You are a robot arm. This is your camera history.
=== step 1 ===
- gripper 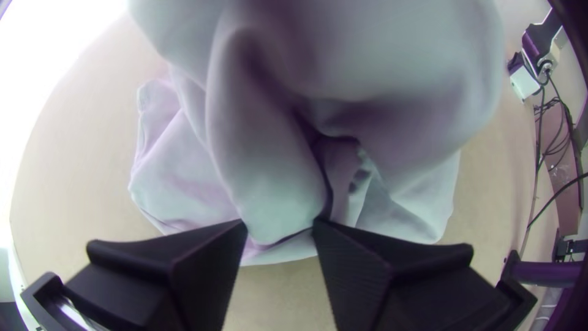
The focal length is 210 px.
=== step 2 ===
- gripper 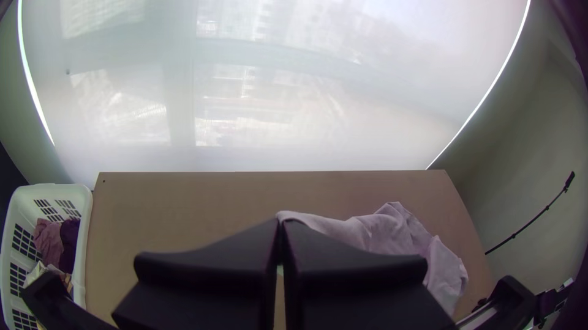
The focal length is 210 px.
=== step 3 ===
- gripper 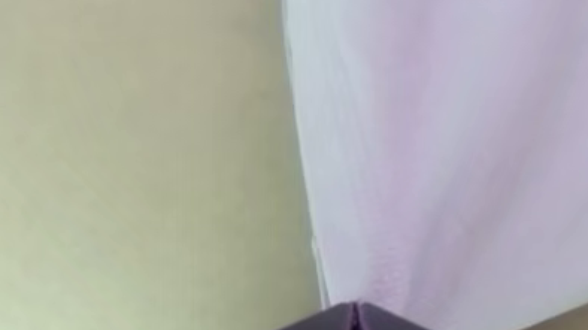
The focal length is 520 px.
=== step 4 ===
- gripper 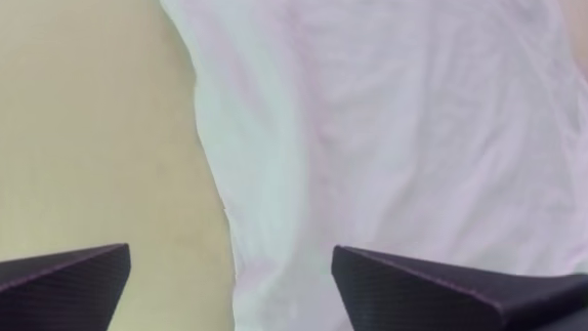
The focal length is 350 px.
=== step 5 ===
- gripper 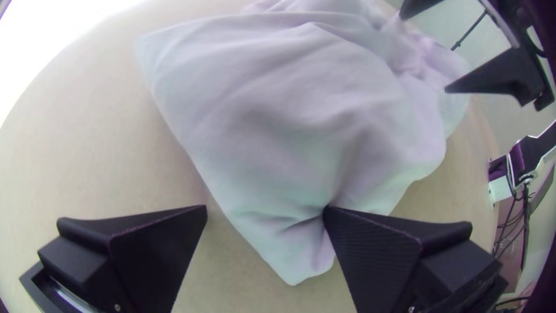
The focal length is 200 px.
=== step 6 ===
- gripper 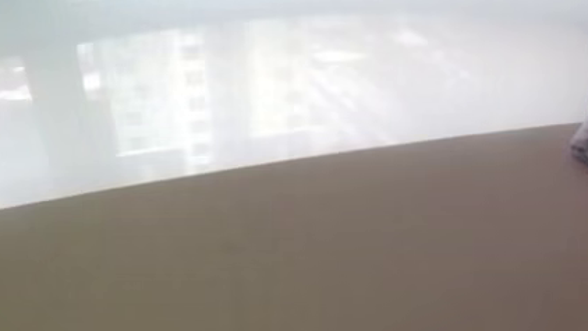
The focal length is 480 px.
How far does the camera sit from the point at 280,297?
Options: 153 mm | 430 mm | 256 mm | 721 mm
430 mm
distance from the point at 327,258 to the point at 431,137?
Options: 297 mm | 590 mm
590 mm
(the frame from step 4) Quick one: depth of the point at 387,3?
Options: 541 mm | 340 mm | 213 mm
340 mm
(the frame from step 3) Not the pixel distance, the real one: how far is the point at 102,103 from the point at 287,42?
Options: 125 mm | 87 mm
87 mm
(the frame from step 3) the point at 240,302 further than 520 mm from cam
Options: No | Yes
No
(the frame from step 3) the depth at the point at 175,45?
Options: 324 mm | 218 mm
218 mm
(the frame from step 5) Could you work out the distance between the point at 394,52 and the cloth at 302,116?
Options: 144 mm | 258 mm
144 mm
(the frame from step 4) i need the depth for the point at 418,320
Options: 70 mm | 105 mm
70 mm
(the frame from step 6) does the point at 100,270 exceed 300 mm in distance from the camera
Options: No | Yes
Yes
